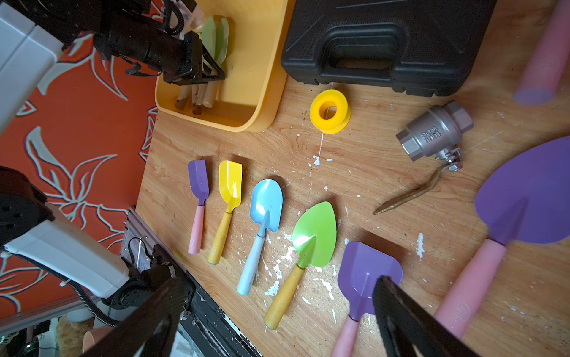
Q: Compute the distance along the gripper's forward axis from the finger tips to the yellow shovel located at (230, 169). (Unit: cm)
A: 31.1 cm
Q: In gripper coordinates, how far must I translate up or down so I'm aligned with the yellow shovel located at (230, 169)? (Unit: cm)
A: 8.8 cm down
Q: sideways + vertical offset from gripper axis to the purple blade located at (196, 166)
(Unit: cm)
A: 19.8 cm left / 10.9 cm down
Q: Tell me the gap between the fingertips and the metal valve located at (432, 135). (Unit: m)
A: 0.227 m
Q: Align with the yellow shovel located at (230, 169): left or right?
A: left
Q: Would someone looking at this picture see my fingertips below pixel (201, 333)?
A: no
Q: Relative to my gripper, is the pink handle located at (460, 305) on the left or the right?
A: right
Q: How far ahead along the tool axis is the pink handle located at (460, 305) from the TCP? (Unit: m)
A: 0.067 m
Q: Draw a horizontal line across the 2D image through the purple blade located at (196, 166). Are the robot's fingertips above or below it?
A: below
